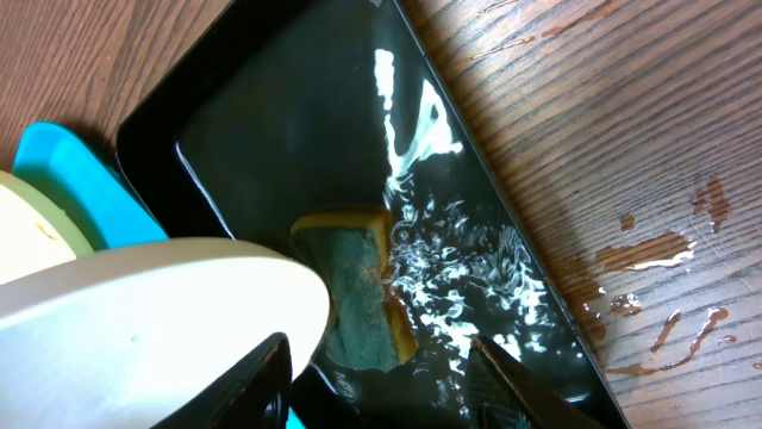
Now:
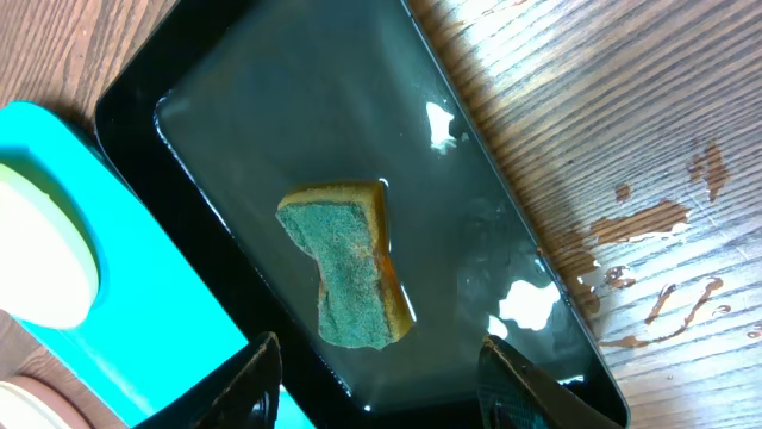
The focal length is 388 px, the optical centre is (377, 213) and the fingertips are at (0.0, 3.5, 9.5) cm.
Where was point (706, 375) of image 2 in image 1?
[713, 405]
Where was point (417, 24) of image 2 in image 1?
[429, 60]
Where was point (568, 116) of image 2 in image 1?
[574, 148]
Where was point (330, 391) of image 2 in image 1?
[337, 410]
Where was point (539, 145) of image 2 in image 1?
[546, 176]
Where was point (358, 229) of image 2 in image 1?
[369, 254]
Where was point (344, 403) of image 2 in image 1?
[350, 423]
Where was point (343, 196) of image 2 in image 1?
[355, 222]
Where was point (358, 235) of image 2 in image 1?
[368, 259]
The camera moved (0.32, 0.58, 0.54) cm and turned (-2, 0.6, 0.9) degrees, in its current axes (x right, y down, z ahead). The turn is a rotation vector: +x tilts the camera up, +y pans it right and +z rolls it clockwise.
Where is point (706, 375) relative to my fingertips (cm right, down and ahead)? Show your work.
Match in image 1: (713, 405)
Lens distortion: small
Corrected for the turn = (713, 405) rotated by (2, -0.6, -0.9) degrees = (703, 382)
Parallax in y = 382 - 375 = 7 px, too small to triangulate
Estimated depth ≈ 19.2 cm
Right of the camera ≈ 16.5 cm
Down from the camera ≈ 8.2 cm
Offset = (right, down, depth) - fingertips = (16.5, 8.2, 19.2) - (0.0, 3.5, 9.5) = (16.5, 4.7, 9.7) cm
Is that point where the fingertips would close? no
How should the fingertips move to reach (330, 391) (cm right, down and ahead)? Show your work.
Match in image 1: (337, 410)
Lens distortion: small
Corrected for the turn = (337, 410) rotated by (2, -0.6, -0.9) degrees = (337, 394)
Parallax in x = 337 - 330 = 7 px, too small to triangulate
Estimated depth ≈ 27.6 cm
Right of the camera = (x - centre x) × depth / focal length = (330 - 377) × 27.6 / 388 = -3.3 cm
Down from the camera = (y - centre y) × depth / focal length = (391 - 213) × 27.6 / 388 = 12.7 cm
Offset = (right, down, depth) - fingertips = (-3.3, 12.7, 27.6) - (0.0, 3.5, 9.5) = (-3.3, 9.2, 18.1) cm
Is that point where the fingertips would close? no
